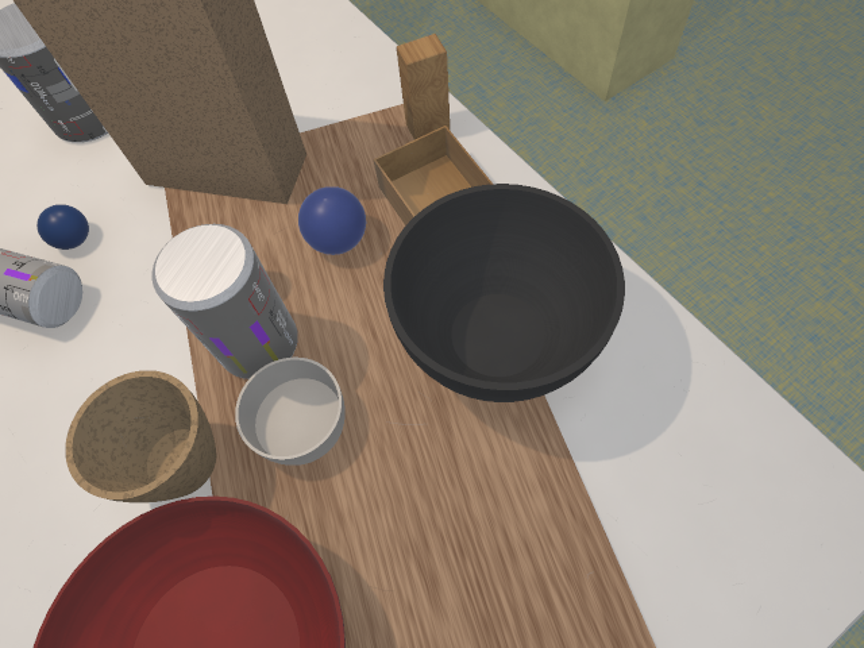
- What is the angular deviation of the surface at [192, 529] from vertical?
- 40°
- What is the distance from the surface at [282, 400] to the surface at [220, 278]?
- 5.0 inches
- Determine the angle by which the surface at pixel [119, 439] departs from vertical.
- 13°
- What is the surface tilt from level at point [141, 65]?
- 90°
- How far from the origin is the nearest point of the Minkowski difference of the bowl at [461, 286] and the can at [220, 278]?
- 3.2 inches
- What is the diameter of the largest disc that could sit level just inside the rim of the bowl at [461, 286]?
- 6.0 inches
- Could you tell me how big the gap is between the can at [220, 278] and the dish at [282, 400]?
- 0.2 inches
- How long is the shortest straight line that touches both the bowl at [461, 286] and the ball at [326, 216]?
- 2.6 inches
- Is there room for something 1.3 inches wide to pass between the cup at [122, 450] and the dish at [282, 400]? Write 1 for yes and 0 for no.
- 0
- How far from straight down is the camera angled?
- 27°
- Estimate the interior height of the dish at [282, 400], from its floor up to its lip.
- 1.1 inches
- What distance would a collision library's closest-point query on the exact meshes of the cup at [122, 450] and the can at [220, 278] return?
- 1.2 inches
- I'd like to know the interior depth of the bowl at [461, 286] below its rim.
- 3.4 inches
